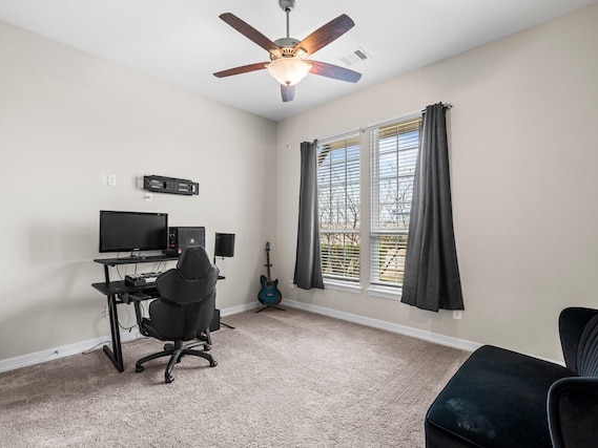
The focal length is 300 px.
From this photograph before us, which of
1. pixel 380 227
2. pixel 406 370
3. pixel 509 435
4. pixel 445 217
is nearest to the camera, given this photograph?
pixel 509 435

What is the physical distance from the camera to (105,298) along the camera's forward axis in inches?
126

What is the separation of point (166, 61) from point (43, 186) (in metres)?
1.73

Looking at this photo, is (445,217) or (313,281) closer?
(445,217)

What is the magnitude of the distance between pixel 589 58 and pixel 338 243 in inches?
119

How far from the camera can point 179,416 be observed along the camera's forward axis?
1985mm

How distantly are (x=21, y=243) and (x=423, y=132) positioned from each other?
401 cm

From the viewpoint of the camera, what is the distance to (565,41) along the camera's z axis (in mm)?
2524

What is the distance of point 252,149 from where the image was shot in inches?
184

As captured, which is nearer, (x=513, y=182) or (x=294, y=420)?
(x=294, y=420)

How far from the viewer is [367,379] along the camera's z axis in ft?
8.08

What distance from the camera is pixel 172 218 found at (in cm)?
372

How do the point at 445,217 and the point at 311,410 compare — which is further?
the point at 445,217

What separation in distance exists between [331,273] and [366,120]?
2.12m

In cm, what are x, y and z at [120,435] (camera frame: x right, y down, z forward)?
(-105, 125, 180)

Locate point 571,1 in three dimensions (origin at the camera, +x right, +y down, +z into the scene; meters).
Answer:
(2.15, -1.76, 2.38)

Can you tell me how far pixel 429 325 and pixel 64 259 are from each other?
3763 mm

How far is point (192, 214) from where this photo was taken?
3918 mm

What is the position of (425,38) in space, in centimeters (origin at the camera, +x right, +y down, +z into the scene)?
(118, -174, 283)

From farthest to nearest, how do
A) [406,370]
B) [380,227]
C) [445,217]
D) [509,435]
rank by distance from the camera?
[380,227] > [445,217] > [406,370] > [509,435]

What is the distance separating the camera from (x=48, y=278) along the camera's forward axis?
9.38 ft

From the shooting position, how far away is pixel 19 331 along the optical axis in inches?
106

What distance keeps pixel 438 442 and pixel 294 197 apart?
12.4 ft
